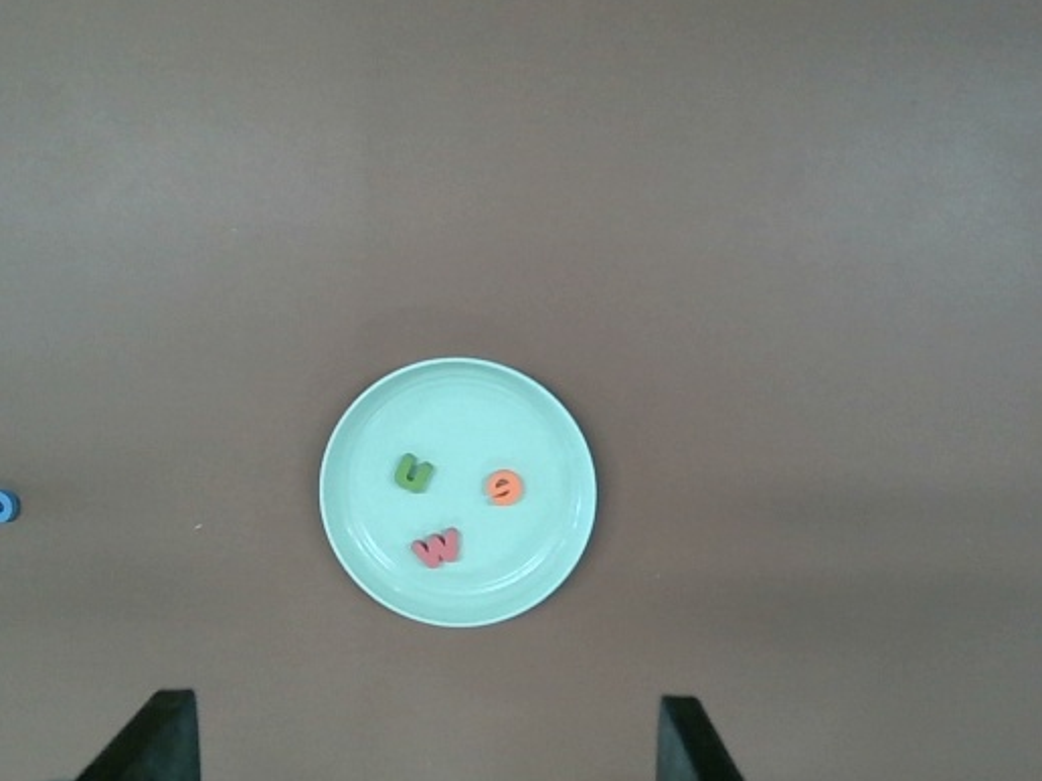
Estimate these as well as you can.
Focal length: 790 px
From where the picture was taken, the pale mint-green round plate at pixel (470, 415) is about 56.8 cm away.
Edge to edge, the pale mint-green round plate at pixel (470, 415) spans 19.8 cm.
